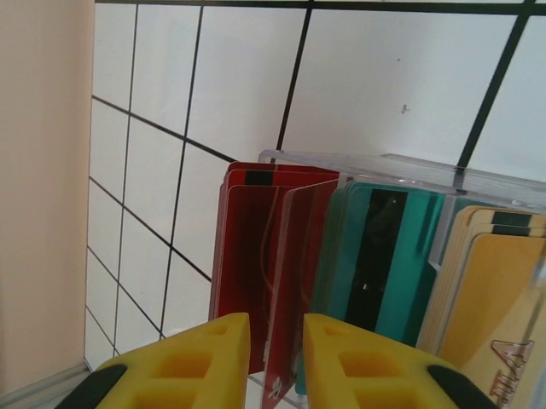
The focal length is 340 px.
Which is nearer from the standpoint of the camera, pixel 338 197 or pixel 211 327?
pixel 211 327

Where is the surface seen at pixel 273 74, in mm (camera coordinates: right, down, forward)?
(1, -79, 202)

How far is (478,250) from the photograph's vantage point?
3.71 inches

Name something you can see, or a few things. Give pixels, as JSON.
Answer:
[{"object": "clear plastic tray", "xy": [401, 164]}]

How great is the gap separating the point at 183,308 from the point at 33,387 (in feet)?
1.33

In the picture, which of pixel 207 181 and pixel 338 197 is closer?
pixel 338 197

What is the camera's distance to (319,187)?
0.11 metres

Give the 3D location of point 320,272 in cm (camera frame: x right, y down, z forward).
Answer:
(1.7, 2.2, 11.5)

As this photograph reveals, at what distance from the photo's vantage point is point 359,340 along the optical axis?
7.4cm

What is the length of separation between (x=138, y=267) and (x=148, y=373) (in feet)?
1.04

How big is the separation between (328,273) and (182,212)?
0.20 meters

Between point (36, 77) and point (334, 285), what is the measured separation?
424mm

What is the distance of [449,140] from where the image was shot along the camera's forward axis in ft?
0.46

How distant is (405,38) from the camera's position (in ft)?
0.49

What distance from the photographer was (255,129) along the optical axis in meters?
0.22

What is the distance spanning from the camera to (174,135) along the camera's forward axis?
0.927ft

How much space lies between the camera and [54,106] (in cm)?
39.7
